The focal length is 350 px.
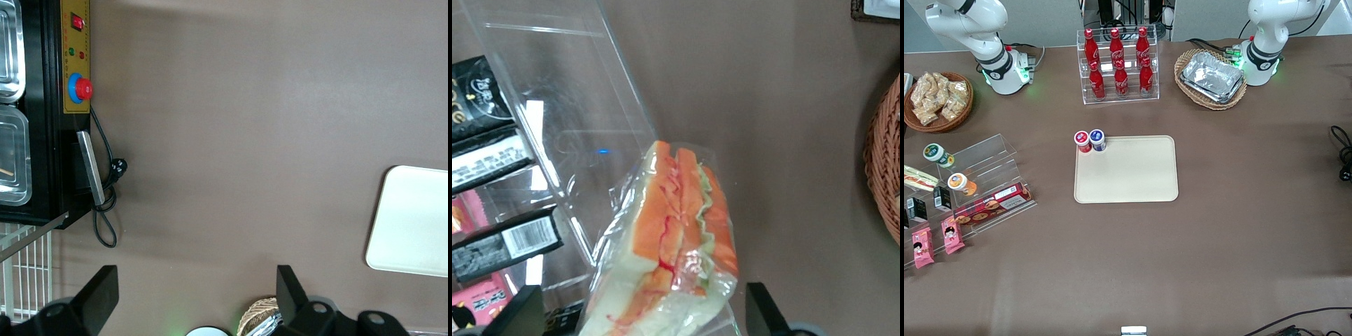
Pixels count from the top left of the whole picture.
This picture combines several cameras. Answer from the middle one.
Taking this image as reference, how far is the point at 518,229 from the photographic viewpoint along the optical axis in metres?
0.227

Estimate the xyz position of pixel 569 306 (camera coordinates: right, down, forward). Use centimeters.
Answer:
(-8.6, 11.2, 27.6)

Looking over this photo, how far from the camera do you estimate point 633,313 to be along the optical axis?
6.12 inches

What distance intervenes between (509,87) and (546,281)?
218mm

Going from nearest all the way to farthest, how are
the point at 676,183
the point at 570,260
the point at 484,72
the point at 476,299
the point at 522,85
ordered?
the point at 676,183 → the point at 484,72 → the point at 476,299 → the point at 522,85 → the point at 570,260

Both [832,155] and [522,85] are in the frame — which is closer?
[522,85]

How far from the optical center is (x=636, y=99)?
37.1cm

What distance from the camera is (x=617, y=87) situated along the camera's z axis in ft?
1.205

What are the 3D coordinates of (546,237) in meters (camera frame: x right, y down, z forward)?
(-0.087, 0.047, 0.229)

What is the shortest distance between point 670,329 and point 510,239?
0.424 feet

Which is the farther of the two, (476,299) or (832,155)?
(832,155)

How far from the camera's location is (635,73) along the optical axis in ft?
1.210

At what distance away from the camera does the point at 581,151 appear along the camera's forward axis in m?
0.366

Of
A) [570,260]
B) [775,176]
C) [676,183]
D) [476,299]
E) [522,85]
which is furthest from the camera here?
[775,176]

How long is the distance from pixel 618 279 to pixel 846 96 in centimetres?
37.5

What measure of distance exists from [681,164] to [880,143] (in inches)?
10.12

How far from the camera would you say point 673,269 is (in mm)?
133

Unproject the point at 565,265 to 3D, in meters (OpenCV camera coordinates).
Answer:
(-0.120, 0.106, 0.369)

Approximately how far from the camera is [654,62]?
371mm

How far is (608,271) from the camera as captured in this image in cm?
14.6

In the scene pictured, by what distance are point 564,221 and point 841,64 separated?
0.355 meters

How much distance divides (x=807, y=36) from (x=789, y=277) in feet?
0.931

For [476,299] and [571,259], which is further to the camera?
[571,259]
